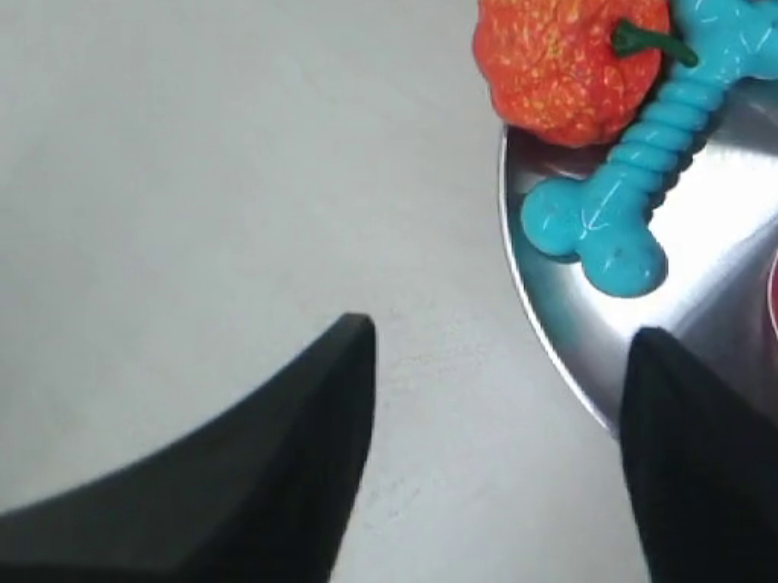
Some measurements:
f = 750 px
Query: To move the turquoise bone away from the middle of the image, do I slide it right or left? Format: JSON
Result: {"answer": "right"}
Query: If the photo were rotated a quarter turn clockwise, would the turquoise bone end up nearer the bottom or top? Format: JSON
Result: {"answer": "bottom"}
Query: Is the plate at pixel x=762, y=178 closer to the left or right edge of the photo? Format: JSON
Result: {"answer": "right"}
